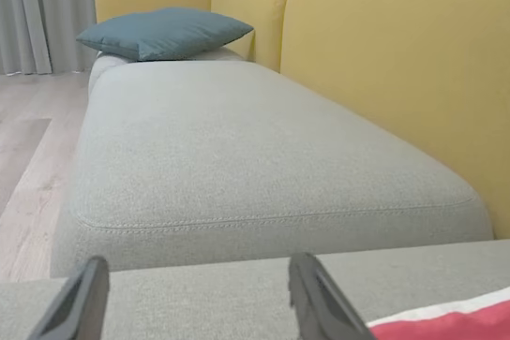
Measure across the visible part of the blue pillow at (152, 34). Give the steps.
Real span ~ 65.1 cm
Endpoints: (77, 38), (252, 29)
Span in pixels = sqrt((252 - 77)**2 + (38 - 29)**2) = 175 px
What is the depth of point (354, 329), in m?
0.081
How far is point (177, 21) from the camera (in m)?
1.596
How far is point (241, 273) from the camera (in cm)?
35.7
